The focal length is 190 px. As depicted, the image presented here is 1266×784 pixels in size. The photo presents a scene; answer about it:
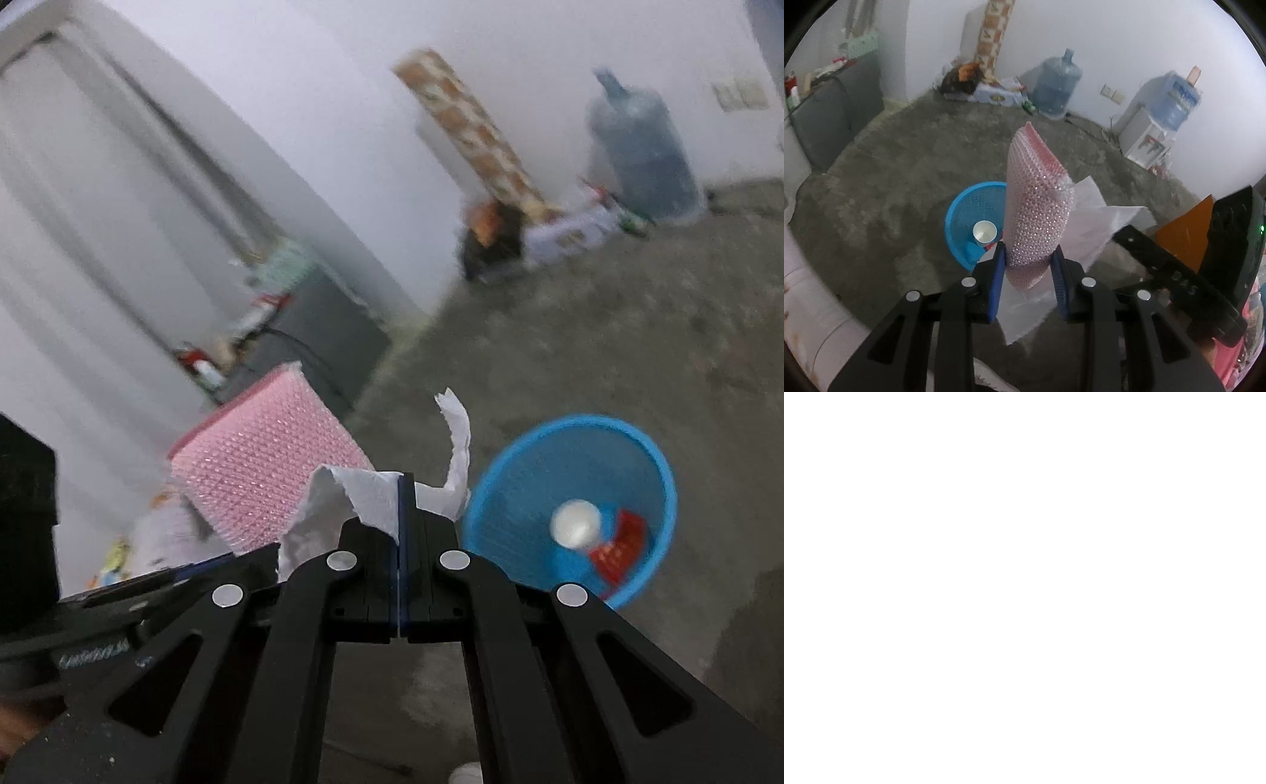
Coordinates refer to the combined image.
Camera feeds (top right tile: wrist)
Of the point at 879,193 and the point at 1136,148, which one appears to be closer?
the point at 879,193

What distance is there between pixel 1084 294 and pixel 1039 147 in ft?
0.232

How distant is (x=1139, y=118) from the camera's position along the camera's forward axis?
1079 mm

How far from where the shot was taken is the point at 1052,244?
10.2 cm

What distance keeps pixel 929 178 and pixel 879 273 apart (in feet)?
1.361

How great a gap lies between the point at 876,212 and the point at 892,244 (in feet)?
0.503

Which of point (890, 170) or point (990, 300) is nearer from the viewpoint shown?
point (990, 300)

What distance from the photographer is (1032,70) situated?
1.071 metres

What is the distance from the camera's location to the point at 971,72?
2.754 ft

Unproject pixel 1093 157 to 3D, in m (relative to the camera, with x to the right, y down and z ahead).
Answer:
(0.407, -0.286, 1.056)

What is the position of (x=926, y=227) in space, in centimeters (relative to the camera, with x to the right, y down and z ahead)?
(-35.0, 7.9, 57.8)

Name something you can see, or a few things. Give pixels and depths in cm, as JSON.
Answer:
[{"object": "concrete floor", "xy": [890, 181], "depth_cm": 60.7}, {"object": "paper cup", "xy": [985, 231], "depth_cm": 53.6}]

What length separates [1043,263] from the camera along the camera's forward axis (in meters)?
0.112

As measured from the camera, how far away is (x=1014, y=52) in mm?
968

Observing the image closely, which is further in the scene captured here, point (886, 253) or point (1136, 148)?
point (1136, 148)

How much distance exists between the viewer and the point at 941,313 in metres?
0.061

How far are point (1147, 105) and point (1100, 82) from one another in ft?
1.308

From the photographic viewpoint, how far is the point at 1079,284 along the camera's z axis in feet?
0.249
